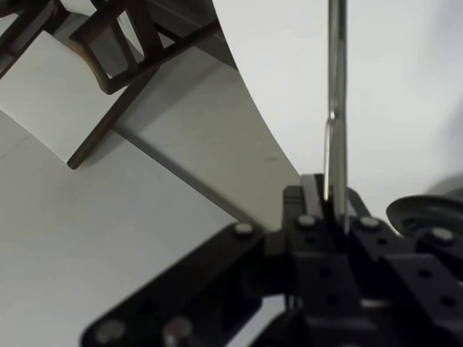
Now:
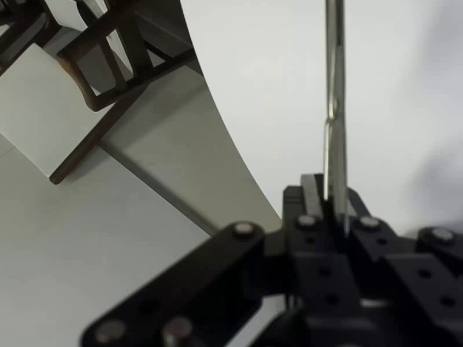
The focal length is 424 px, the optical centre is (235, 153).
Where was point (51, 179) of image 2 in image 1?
[69, 165]
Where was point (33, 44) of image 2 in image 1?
[43, 32]
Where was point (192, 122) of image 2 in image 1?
[204, 102]
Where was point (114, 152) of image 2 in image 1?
[129, 136]
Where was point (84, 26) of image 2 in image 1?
[92, 10]
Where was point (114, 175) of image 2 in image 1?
[130, 158]
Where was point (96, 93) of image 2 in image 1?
[109, 76]
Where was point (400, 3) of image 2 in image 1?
out of view
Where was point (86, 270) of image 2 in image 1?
[109, 251]
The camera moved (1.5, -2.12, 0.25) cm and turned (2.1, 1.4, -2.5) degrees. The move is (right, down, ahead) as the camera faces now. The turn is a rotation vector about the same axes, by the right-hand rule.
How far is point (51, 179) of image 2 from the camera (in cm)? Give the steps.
Same point in image 1: (69, 165)
Lens distortion: small
With the camera's turn undone = (69, 165) rotated by (-2.1, -1.4, 2.5) degrees = (56, 173)
Disparity in y = 173 - 179 = -6 px, too small to triangulate
Estimated depth ≈ 132.6 cm
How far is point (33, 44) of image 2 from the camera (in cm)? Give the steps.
Same point in image 1: (43, 32)
Lens distortion: small
With the camera's turn undone = (43, 32) rotated by (-2.1, -1.4, 2.5) degrees = (38, 39)
Disparity in x = 38 - 33 = 5 px, too small to triangulate
Estimated depth ≈ 148.0 cm
